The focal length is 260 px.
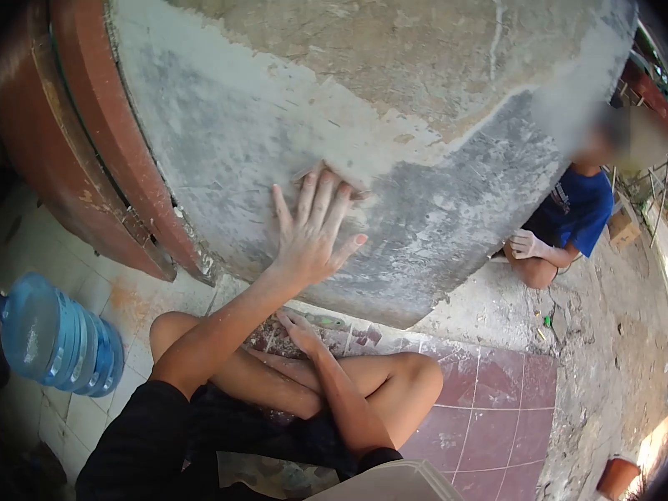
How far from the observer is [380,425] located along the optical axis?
1.243 feet

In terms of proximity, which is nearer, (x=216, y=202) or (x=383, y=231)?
(x=383, y=231)

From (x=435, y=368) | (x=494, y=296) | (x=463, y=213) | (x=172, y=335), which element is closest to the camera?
(x=463, y=213)

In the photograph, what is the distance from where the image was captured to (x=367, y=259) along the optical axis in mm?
420

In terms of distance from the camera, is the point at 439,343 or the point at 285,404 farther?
the point at 439,343

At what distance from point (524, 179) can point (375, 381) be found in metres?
0.42

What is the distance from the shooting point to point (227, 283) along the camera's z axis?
2.317 ft

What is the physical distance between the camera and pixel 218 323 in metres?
0.31

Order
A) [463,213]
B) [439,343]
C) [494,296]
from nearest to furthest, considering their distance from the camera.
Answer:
[463,213] → [439,343] → [494,296]

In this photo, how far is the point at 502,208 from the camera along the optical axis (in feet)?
0.81

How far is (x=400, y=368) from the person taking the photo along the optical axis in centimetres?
46.4

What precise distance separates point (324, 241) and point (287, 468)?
0.37m

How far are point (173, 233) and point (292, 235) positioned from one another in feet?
0.99

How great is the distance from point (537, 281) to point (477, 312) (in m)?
0.24

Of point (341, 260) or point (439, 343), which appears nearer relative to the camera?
point (341, 260)

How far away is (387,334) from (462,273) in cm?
37.1

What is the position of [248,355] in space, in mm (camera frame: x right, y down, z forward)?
(-199, 243, 538)

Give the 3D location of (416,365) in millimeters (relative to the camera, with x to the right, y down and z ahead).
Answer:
(168, 232, 463)

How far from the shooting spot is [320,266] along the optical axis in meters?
0.35

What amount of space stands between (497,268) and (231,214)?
0.92 m

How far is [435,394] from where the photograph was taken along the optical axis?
0.43 m

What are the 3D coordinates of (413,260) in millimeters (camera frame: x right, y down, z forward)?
(124, 15, 387)

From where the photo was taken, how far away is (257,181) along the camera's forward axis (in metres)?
0.34
